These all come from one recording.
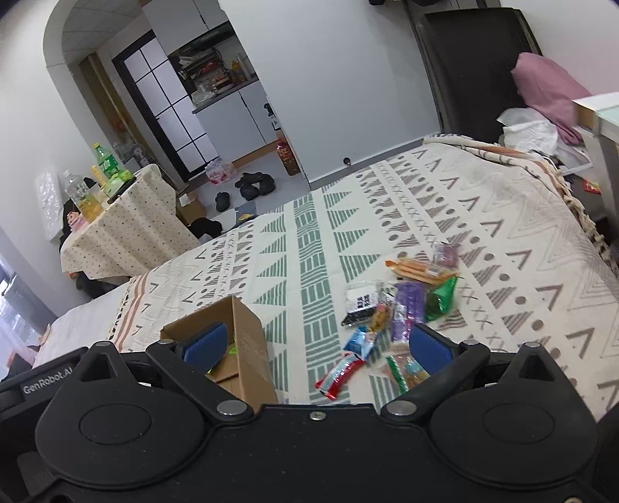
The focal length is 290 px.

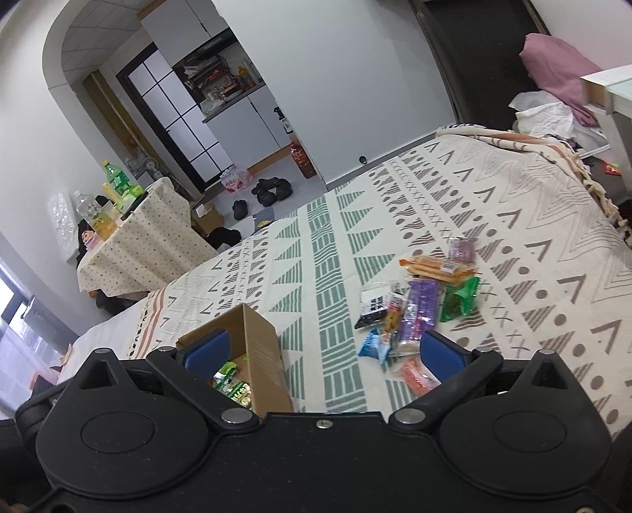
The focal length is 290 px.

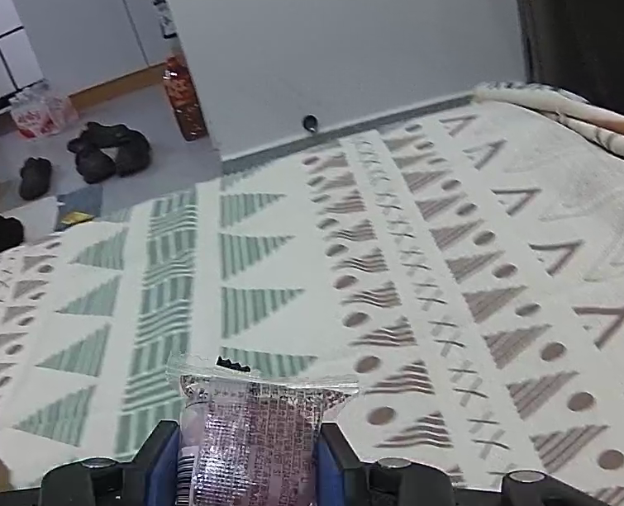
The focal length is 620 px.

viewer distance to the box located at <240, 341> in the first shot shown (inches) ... 13.5
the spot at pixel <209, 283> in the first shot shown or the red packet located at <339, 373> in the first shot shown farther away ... spot at pixel <209, 283> in the first shot shown
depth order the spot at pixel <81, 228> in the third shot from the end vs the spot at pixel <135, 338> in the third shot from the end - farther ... spot at pixel <81, 228> in the third shot from the end
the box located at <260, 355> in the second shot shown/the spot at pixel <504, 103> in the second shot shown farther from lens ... spot at pixel <504, 103> in the second shot shown
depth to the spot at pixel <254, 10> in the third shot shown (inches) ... 58.3
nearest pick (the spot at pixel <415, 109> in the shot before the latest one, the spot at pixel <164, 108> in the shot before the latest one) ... spot at pixel <415, 109> in the shot before the latest one
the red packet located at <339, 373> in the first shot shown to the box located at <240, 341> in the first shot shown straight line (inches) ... 5.2
